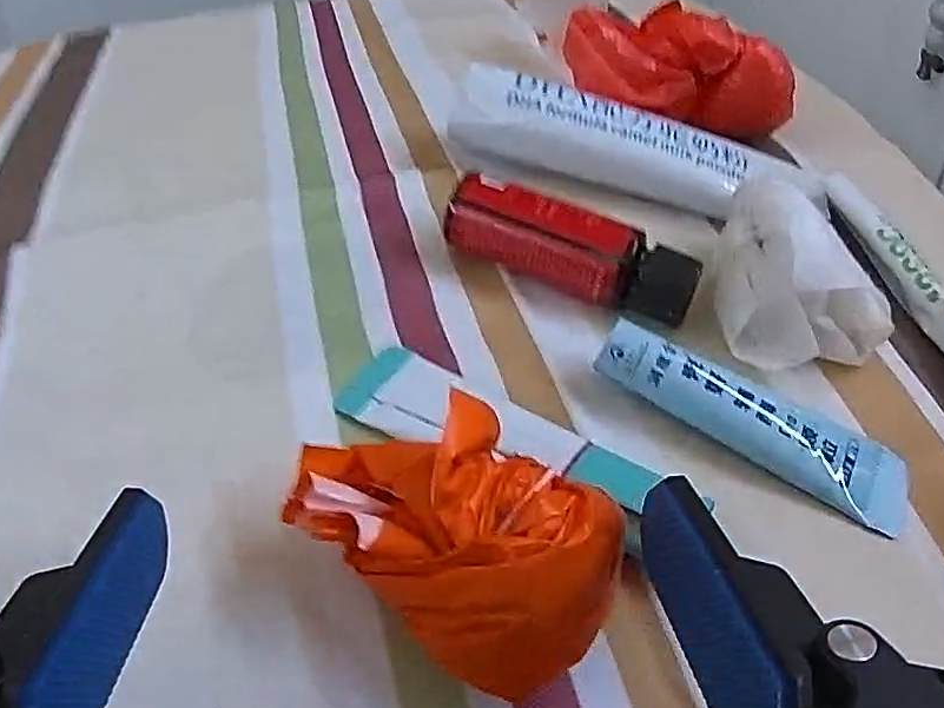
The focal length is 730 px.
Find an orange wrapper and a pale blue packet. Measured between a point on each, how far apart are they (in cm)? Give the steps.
Orange wrapper: pixel (493, 556), depth ≈ 10.6 cm
Pale blue packet: pixel (859, 476), depth ≈ 14.2 cm
Difference across the image ≈ 9.3 cm
Depth difference = 14.2 − 10.6 = 3.6 cm
Distance = √(difference across the image² + depth difference²) = √(9.3² + 3.6²) = 10.0 cm
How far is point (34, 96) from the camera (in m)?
0.314
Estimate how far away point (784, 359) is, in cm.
16.7
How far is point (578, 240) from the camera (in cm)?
18.5
